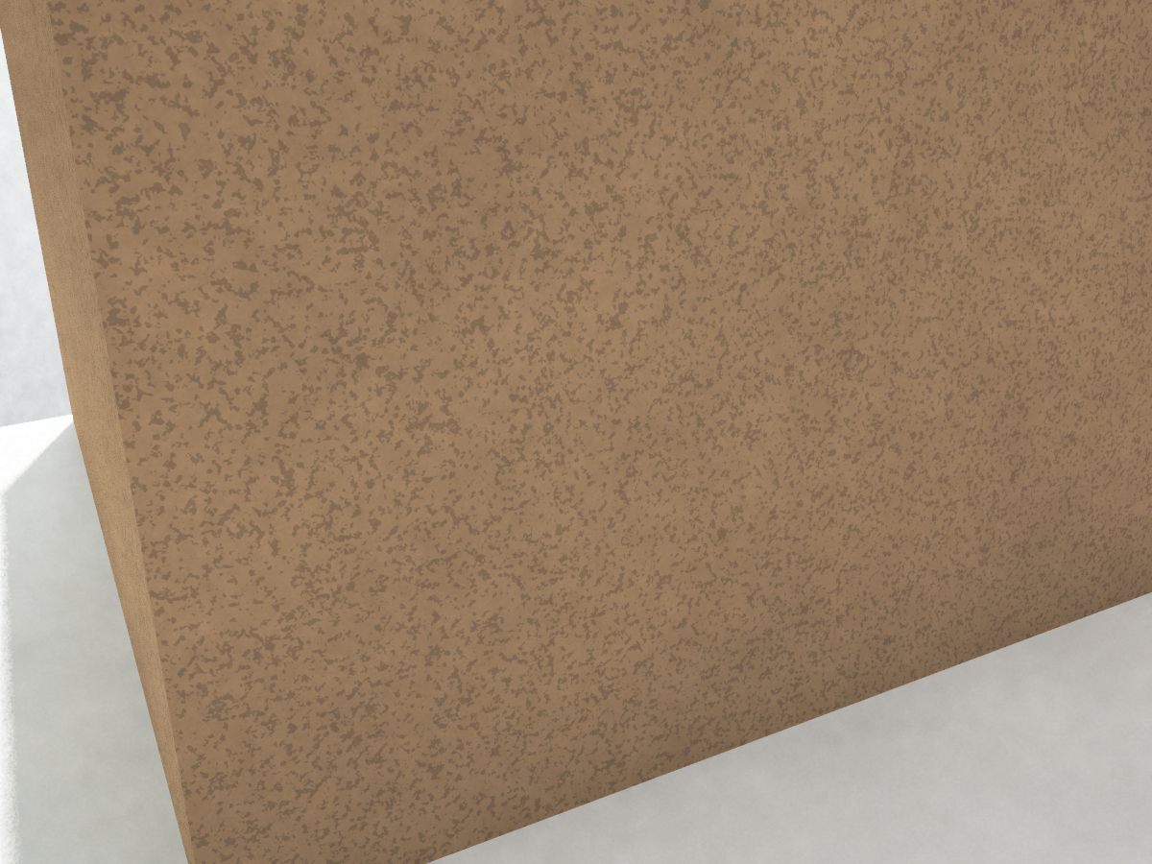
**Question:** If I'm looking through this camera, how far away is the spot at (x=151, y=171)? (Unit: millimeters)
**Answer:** 163 millimeters

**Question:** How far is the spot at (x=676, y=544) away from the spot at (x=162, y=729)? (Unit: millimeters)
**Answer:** 118 millimeters

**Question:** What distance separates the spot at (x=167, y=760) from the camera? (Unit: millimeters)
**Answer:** 229 millimeters

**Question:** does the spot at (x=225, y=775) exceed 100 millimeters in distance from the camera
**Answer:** Yes

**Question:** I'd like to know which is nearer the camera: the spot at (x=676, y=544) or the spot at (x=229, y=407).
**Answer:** The spot at (x=229, y=407)

